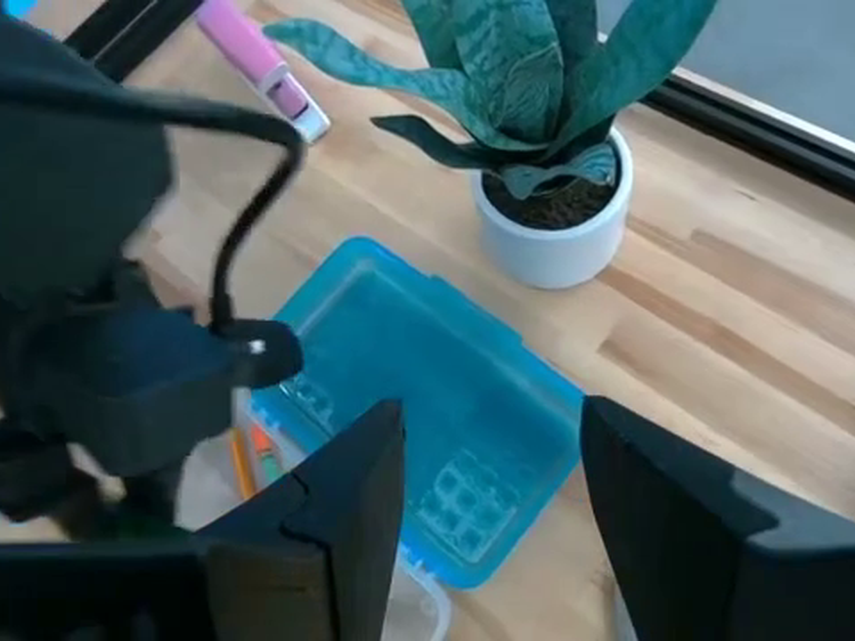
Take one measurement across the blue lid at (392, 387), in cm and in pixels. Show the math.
Physical size ≈ 22.9 cm
Opposite edges: (287, 302), (542, 510)
Apparent size = √((542 - 287)² + (510 - 302)²) = 329 px
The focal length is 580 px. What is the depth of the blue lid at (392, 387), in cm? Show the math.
Depth = focal length · physical size / apparent size = 580 · 22.9 / 329 = 40.4 cm
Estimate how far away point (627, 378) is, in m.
0.375
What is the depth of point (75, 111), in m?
0.142
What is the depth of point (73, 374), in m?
0.184
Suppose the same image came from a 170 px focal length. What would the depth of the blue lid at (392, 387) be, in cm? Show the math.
Depth = focal length · physical size / apparent size = 170 · 22.9 / 329 = 11.8 cm
